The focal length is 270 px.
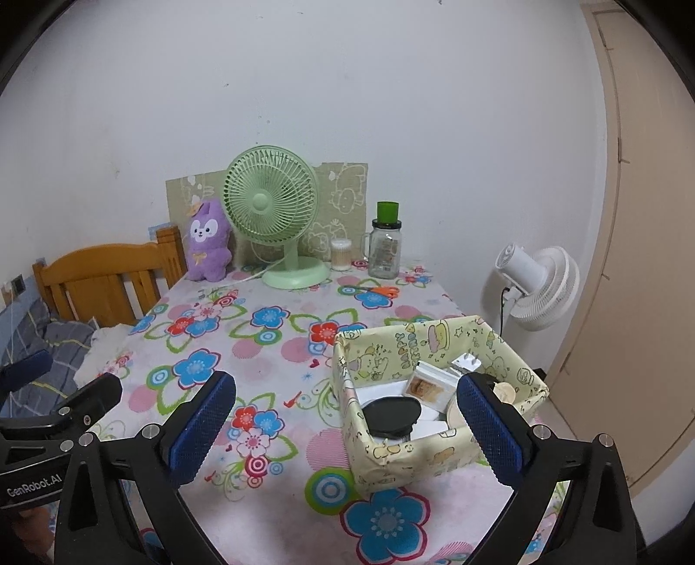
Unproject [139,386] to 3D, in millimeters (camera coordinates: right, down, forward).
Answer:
(-326, 140, 314)

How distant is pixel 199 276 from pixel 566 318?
1499mm

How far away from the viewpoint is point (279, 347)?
1.393 ft

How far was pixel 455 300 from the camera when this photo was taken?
34.61 inches

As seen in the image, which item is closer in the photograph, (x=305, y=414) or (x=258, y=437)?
(x=258, y=437)

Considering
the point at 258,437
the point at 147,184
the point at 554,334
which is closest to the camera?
the point at 258,437

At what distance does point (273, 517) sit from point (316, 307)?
0.402 metres

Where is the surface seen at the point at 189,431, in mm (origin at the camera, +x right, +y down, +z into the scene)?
(-49, 42, 67)

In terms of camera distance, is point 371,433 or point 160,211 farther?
point 160,211

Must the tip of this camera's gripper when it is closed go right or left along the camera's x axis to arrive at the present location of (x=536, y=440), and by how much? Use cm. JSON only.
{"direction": "right", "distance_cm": 5.8}

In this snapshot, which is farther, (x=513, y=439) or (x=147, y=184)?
(x=147, y=184)

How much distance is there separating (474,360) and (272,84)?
765mm

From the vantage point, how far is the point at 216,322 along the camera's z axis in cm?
48.5

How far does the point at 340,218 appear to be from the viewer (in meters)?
0.725

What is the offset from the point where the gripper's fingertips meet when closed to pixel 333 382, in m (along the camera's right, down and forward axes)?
(-0.015, 0.067, 0.186)

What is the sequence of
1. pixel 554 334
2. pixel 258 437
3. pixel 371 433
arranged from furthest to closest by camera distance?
pixel 554 334
pixel 258 437
pixel 371 433

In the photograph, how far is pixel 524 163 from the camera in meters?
0.659

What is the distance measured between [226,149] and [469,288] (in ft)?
2.897

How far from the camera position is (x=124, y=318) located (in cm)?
75.9

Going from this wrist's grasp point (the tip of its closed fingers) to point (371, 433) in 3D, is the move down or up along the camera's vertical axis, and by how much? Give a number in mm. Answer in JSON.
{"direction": "down", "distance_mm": 102}

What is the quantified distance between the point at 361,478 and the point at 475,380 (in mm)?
152

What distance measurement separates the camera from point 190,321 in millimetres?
484

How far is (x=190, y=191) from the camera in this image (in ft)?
2.084

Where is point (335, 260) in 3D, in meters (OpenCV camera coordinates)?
(-0.024, -0.097, 0.704)

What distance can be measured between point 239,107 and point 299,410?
727 millimetres

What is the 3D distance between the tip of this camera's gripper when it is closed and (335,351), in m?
0.149

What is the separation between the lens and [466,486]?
0.207 metres
